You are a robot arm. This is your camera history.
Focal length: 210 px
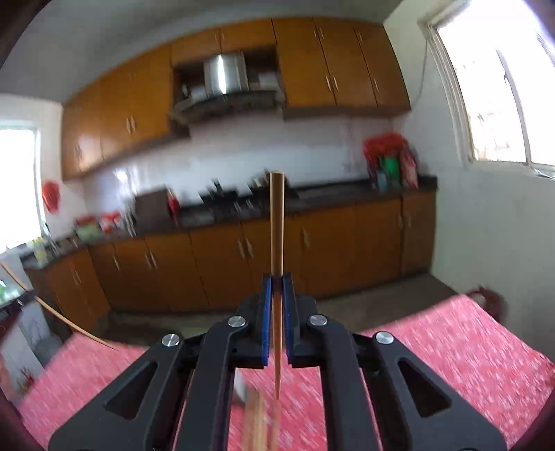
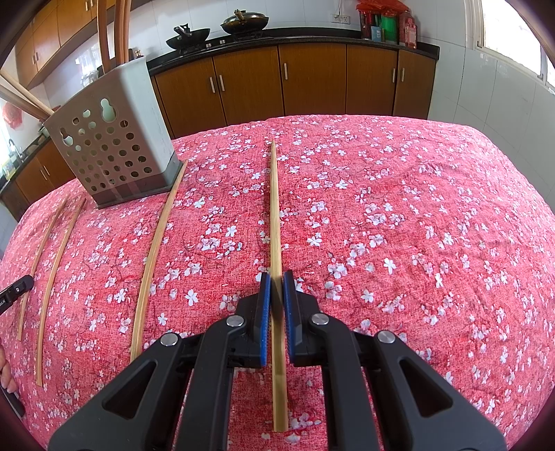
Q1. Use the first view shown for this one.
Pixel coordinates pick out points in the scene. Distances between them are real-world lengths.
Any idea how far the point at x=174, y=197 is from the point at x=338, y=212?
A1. The distance from the point at x=174, y=197 to the point at x=338, y=212 is 1.49 m.

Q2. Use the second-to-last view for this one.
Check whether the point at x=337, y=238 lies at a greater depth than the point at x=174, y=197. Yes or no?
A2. no

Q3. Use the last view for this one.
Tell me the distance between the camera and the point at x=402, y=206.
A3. The point at x=402, y=206 lies at roughly 0.17 m from the camera.

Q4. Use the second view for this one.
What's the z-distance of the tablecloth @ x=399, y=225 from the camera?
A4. Measured from the camera, the tablecloth @ x=399, y=225 is 0.15 m away.

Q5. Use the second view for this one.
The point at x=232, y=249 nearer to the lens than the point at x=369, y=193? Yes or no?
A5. yes

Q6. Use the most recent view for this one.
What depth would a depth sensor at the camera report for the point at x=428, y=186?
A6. The point at x=428, y=186 has a depth from the camera of 0.18 m.

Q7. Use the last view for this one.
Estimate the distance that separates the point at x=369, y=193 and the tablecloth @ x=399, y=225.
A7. Taking depth into account, the point at x=369, y=193 and the tablecloth @ x=399, y=225 are 0.04 m apart.

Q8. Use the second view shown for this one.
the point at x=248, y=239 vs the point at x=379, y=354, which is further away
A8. Between the point at x=379, y=354 and the point at x=248, y=239, the one that lies farther from the camera is the point at x=248, y=239.

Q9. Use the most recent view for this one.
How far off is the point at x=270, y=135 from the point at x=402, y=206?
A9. The distance from the point at x=402, y=206 to the point at x=270, y=135 is 0.19 m.

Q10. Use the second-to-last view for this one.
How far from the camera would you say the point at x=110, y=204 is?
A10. Relative to the camera, the point at x=110, y=204 sits at a depth of 1.93 m.

